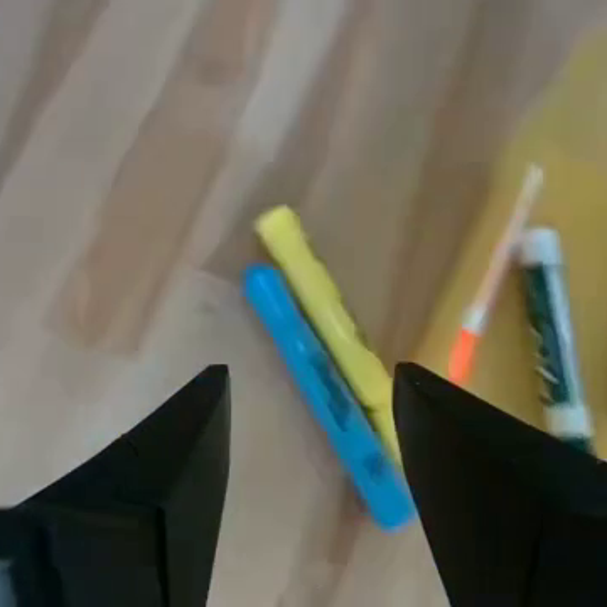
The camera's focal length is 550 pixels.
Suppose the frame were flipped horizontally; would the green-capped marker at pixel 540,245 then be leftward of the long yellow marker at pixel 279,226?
yes
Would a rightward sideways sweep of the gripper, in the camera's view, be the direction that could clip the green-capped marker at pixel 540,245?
yes
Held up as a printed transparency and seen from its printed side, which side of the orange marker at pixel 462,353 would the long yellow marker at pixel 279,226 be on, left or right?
left
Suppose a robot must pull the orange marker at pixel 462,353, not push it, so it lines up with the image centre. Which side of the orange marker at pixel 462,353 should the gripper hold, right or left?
left
